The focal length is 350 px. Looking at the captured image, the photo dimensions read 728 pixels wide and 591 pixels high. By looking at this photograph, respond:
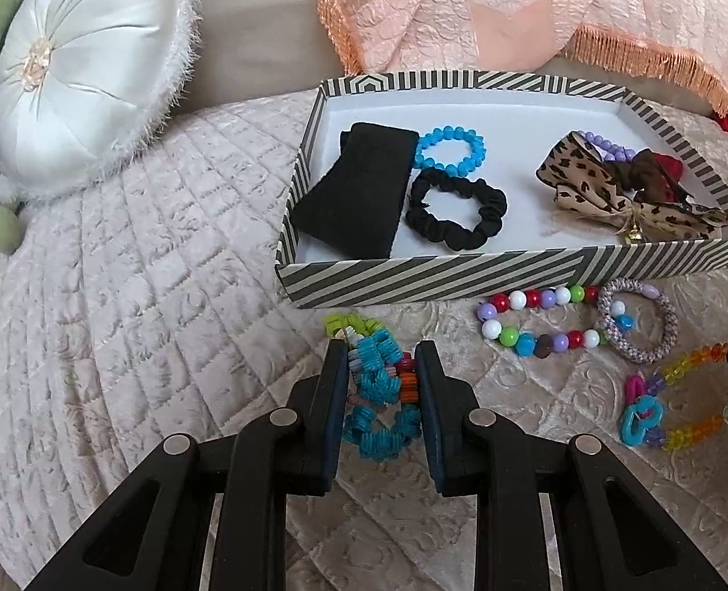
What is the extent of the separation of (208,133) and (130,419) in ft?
1.004

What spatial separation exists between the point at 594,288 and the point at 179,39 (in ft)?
1.435

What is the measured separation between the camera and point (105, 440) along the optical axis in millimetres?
143

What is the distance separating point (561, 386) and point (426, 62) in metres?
0.370

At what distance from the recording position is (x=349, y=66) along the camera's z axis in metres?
0.366

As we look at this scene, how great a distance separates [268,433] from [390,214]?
0.138 m

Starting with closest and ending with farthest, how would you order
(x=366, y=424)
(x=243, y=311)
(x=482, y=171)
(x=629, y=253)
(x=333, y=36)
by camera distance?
(x=366, y=424) < (x=629, y=253) < (x=243, y=311) < (x=482, y=171) < (x=333, y=36)

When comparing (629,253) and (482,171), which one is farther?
(482,171)

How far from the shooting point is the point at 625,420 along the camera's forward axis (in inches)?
4.74

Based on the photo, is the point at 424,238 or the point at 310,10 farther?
the point at 310,10

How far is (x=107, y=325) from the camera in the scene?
19.3cm

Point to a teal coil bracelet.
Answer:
(379, 398)

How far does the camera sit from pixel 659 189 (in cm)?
16.7

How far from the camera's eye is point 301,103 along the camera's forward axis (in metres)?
0.349

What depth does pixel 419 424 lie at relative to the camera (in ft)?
0.334

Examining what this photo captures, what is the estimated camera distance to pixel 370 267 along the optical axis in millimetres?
152

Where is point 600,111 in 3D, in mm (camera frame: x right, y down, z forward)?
(252, -193, 276)

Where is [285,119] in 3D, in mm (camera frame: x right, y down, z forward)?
(-83, -179, 325)

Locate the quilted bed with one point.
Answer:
(155, 266)
